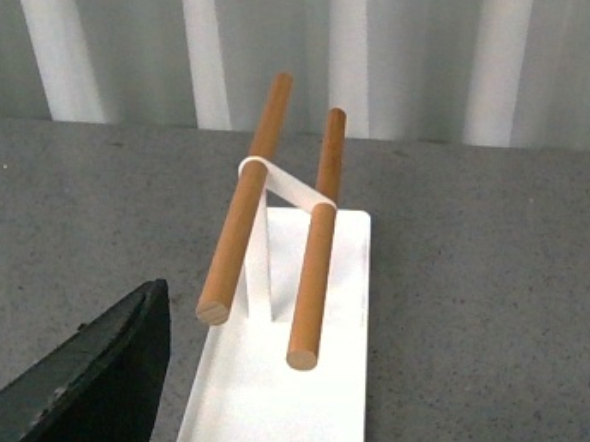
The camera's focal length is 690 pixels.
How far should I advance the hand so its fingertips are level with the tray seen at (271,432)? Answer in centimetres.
19.5 cm

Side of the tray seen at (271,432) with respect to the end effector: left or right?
Left

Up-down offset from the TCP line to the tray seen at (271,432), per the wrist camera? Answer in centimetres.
Down: 27.0 cm

